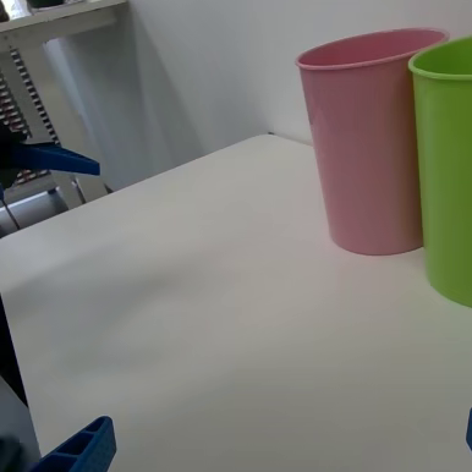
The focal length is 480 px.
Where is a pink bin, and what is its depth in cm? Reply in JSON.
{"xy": [368, 152], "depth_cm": 50.9}
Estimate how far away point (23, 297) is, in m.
0.67
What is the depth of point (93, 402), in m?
0.47
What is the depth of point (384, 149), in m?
0.50
